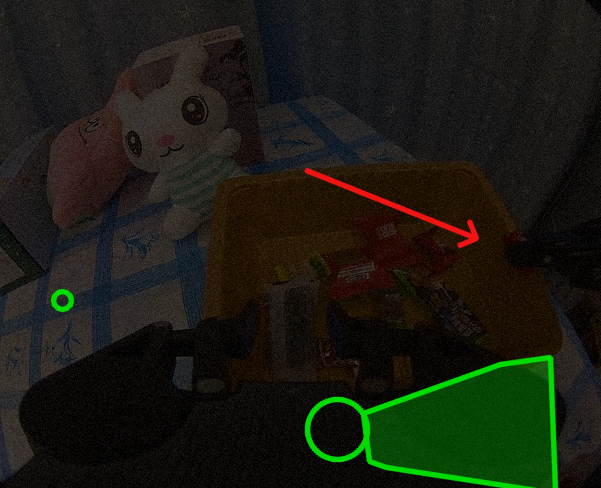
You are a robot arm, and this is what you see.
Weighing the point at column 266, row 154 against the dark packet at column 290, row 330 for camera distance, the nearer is the dark packet at column 290, row 330.
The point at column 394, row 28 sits 42 cm from the camera.
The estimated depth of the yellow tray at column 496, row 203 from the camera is 22 cm.
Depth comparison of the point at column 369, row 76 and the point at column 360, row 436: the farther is the point at column 369, row 76.
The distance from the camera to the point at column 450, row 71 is 45 cm.
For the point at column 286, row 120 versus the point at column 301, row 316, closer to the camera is the point at column 301, row 316.
